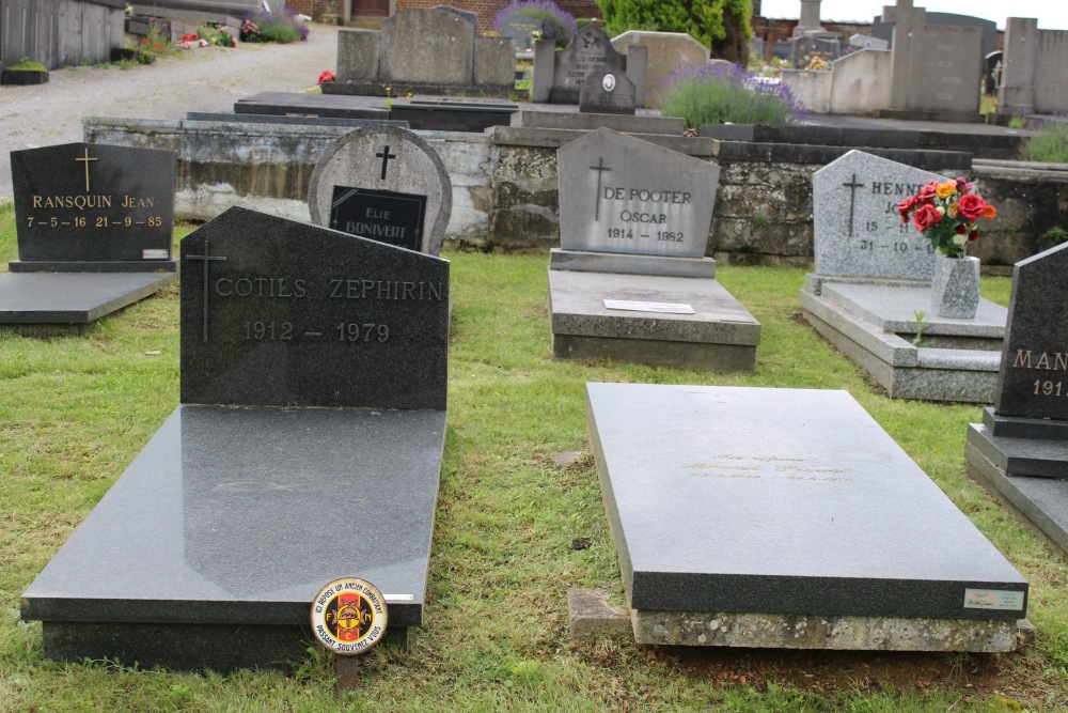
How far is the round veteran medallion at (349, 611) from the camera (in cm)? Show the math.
Endpoints: (348, 577), (348, 656)
True size ≈ 19.6 cm
Apparent size = 656 - 577 = 79 px
Focal length ≈ 1050 px
Depth = focal length × true size / apparent size = 1050 × 19.6 / 79 = 260.5 cm
